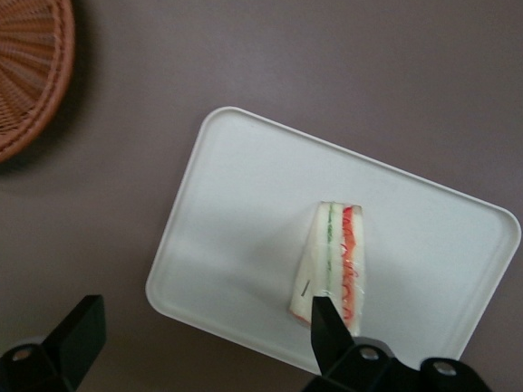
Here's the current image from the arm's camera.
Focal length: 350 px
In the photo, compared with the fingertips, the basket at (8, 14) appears higher.
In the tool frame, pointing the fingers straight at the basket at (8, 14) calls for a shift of 24 cm left and 21 cm up.
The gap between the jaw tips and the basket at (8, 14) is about 42 cm.
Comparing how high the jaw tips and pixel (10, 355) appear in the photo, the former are higher.
